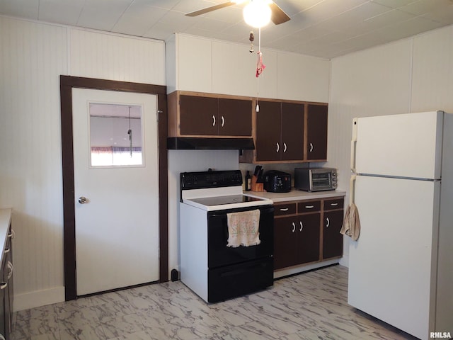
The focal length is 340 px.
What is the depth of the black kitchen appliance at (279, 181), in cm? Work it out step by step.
Edges: (263, 181), (291, 181)
Real span ≈ 33.0 cm
Span in pixels = 291 − 263 = 28 px
Distance from the camera = focal length × real span / span in pixels = 340 × 33.0 / 28 = 400.7 cm
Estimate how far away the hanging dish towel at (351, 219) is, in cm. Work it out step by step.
Edges: (354, 203), (345, 235)
Real span ≈ 29.1 cm
Span in pixels = √((354 − 345)² + (235 − 203)²) = 33 px
Distance from the camera = focal length × real span / span in pixels = 340 × 29.1 / 33 = 299.8 cm
